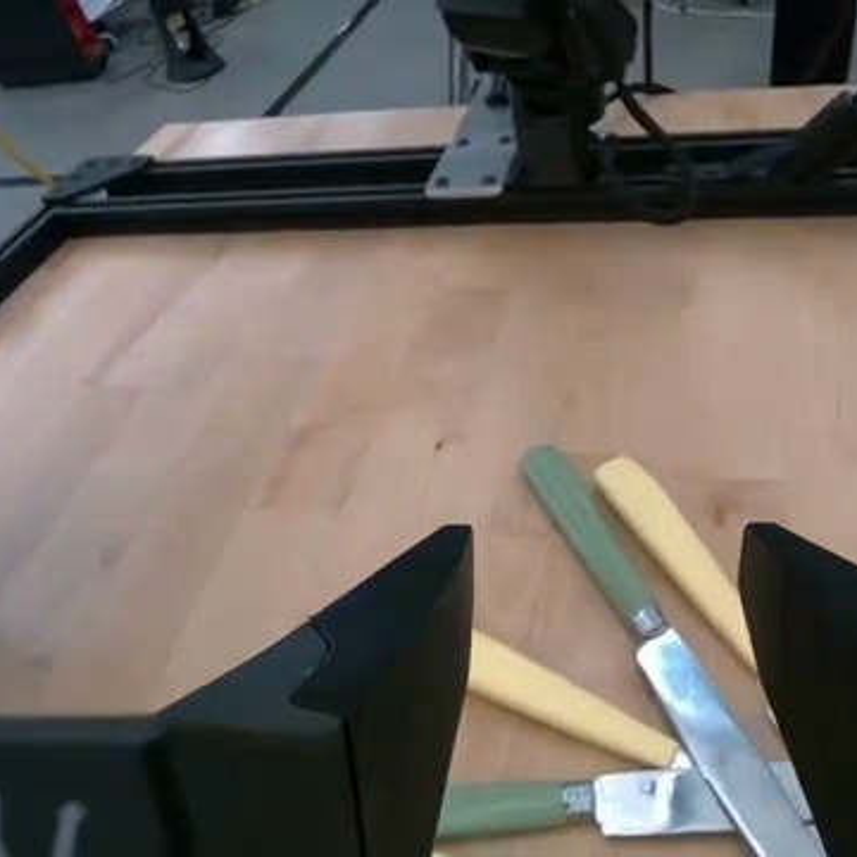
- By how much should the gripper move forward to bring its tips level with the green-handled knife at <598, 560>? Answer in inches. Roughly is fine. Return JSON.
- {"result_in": 6}
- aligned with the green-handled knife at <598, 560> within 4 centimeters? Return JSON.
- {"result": false}
